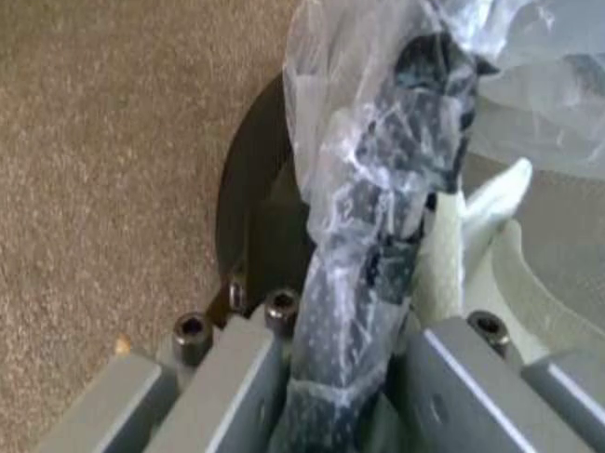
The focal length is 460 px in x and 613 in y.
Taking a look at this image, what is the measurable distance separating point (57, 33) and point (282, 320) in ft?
0.927

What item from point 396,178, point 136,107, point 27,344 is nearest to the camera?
point 396,178

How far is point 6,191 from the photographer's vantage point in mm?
282

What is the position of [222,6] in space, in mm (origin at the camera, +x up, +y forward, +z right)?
(129, 342, -62)

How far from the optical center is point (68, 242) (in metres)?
0.294

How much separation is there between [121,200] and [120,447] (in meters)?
0.256

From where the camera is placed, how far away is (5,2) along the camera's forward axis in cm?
28.8

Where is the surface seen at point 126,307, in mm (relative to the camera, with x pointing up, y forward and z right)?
(-42, 304, -121)

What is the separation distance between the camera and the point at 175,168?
1.057 feet

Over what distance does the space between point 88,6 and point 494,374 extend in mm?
322

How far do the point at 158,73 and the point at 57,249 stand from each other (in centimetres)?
11.7

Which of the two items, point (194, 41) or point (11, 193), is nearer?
point (11, 193)

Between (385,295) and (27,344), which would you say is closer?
(385,295)

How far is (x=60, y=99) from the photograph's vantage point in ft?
0.976

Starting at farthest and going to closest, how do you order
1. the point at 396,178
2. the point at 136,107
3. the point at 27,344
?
the point at 136,107, the point at 27,344, the point at 396,178

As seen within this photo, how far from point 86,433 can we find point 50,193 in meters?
0.262

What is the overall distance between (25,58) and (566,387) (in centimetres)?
33.2

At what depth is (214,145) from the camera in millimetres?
333

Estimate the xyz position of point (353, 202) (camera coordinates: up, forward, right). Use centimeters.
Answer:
(0.4, 9.9, 1.1)

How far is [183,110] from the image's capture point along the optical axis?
327mm

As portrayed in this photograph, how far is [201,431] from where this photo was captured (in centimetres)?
7.3

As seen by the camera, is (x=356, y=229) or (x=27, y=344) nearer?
(x=356, y=229)

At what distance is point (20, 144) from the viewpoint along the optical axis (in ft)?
0.941
